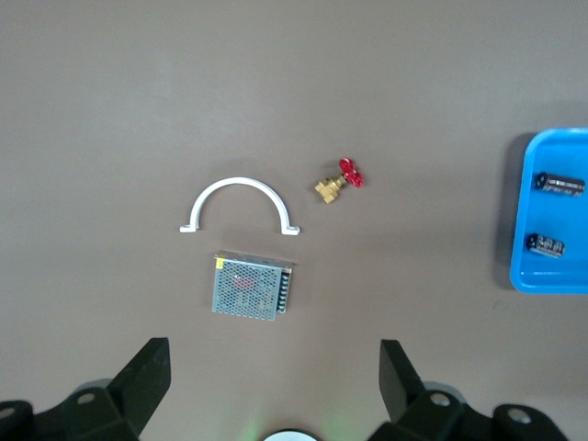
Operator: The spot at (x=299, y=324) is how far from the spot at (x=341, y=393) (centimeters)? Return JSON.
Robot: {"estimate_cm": 16.4}
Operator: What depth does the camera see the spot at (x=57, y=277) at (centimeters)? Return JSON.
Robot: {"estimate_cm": 65.4}
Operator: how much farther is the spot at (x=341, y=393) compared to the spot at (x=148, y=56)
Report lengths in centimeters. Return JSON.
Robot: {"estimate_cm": 11.9}
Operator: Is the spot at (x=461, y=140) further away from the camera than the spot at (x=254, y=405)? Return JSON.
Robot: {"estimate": false}
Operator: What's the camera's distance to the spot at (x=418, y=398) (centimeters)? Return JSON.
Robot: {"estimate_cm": 10.8}
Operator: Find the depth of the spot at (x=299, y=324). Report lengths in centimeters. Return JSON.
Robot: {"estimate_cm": 65.1}
